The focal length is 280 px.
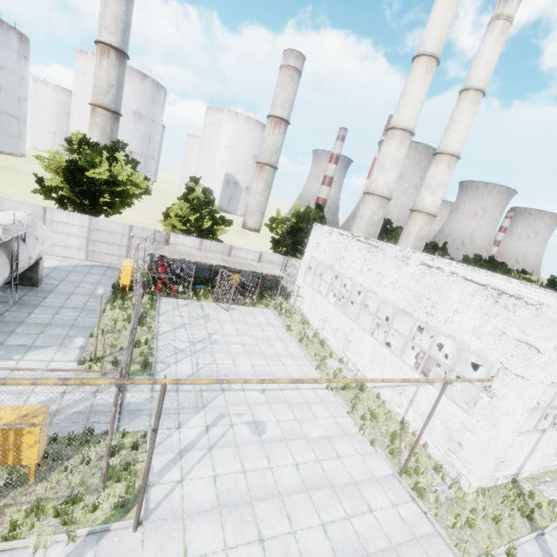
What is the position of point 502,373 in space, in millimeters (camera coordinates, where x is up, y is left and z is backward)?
(-3638, -8556, -10633)

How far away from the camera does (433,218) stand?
30.8 meters

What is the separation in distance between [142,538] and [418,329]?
62.6 feet

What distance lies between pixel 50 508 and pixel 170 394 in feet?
16.2

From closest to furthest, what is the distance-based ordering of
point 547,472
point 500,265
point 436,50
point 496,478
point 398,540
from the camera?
point 398,540 < point 496,478 < point 547,472 < point 436,50 < point 500,265

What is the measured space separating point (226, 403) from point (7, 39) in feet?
396

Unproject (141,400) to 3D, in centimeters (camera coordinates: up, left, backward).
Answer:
(-483, 541, -1100)

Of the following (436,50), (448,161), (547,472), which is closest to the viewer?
(547,472)

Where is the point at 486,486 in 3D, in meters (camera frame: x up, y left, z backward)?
(-8.52, -8.56, -11.44)

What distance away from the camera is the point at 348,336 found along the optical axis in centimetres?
1878

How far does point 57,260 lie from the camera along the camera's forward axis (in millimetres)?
21500

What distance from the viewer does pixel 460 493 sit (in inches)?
421

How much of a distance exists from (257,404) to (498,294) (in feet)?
36.4

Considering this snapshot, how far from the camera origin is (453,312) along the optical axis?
12.7m

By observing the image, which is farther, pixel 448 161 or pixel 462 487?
pixel 448 161

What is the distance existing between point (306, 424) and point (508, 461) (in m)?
8.44

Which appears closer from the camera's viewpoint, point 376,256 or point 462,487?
point 462,487

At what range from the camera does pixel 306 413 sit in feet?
42.4

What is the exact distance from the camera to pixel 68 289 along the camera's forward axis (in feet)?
58.2

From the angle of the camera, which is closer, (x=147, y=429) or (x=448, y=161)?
(x=147, y=429)

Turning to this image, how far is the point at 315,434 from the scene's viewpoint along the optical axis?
464 inches

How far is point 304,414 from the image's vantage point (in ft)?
42.0

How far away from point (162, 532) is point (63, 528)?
2.30 m
